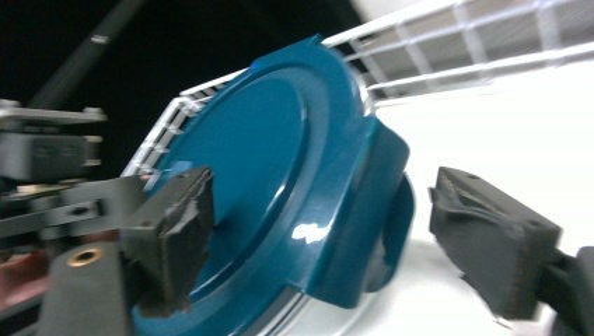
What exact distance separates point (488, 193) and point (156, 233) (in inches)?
3.08

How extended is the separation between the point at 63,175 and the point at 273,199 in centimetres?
18.0

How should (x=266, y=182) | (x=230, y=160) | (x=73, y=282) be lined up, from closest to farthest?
(x=73, y=282) < (x=266, y=182) < (x=230, y=160)

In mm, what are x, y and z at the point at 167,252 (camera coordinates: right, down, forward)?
(-27, 18, 63)

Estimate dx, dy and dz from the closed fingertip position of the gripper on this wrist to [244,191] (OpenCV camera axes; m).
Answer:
(-0.033, 0.004, 0.027)

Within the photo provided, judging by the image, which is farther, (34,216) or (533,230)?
(34,216)

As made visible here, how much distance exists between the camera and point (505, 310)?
2.68 inches

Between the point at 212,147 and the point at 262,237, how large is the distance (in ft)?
0.293

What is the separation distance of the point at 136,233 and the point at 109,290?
0.012m

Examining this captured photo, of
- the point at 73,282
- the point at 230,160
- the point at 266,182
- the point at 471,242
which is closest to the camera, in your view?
the point at 73,282

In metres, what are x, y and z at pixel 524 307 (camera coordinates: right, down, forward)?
(0.051, 0.031, 0.067)

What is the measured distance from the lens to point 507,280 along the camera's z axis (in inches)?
2.64

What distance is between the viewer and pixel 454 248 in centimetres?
8.4

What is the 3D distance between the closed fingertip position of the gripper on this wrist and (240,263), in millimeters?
44

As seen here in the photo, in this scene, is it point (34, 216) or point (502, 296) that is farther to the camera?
point (34, 216)

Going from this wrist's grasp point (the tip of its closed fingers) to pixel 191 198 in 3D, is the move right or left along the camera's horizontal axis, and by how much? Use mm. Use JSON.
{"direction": "left", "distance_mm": 36}

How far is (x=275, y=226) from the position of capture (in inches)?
4.65

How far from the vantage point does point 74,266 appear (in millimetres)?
59

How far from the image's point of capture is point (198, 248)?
79mm

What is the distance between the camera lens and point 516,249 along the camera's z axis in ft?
0.211

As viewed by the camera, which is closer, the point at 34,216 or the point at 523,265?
the point at 523,265

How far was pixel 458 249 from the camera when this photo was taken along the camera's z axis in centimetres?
8.3

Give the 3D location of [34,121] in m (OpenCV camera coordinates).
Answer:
(-0.178, -0.032, 0.205)

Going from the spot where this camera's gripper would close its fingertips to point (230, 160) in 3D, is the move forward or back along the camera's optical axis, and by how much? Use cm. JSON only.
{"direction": "forward", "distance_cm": 5.3}

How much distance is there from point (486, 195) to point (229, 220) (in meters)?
0.096

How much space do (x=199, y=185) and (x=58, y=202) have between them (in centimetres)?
10.5

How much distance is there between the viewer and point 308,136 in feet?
0.440
